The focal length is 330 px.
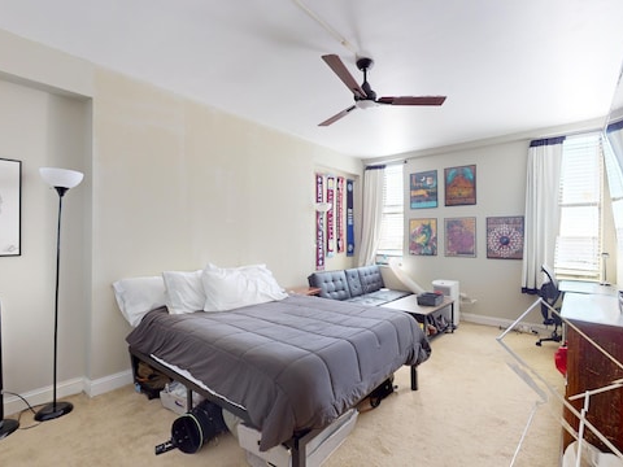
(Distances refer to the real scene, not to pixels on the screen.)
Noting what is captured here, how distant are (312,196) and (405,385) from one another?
3000 mm

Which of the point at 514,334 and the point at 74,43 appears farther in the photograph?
the point at 514,334

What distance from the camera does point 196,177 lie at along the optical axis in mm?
3590

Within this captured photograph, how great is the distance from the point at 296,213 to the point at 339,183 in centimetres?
135

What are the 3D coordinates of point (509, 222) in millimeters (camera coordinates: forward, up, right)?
(4609, 154, 2769)

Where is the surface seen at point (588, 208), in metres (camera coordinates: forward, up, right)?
(4.08, 0.31, 3.45)

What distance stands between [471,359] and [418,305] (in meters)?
0.94

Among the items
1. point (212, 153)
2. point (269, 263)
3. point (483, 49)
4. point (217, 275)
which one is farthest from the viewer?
point (269, 263)

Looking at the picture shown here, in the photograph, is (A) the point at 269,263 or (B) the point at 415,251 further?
(B) the point at 415,251

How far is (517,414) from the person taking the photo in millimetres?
2451

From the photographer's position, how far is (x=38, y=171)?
2.76 m

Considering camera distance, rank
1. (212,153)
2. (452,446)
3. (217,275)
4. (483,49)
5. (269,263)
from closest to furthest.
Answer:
(452,446), (483,49), (217,275), (212,153), (269,263)

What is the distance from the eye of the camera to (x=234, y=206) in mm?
3969

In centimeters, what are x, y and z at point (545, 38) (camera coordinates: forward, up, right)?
(236, 140, 168)

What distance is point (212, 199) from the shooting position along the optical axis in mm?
3747

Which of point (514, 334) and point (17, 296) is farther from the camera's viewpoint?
point (514, 334)

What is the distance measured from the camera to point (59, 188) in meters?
2.54

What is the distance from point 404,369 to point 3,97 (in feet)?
13.5

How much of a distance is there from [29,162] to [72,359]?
65.3 inches

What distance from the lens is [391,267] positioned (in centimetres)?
548

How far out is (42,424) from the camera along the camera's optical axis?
7.96 ft

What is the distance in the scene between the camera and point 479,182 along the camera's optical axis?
15.9ft

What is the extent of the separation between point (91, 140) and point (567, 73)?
4135mm
